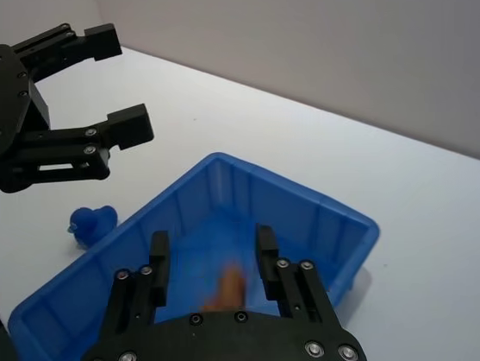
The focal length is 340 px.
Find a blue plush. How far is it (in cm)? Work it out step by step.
Location: (90, 224)
Edge pixels: (74, 235), (111, 206)
Size in pixels = √((111 − 74)² + (235 − 206)²) = 47 px
Real size ≈ 4.9 cm
Depth = focal length × real size ÷ size in pixels = 340 × 4.9 ÷ 47 = 35.4 cm
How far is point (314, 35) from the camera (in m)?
0.491
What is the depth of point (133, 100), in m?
0.610
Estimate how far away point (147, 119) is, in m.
0.162
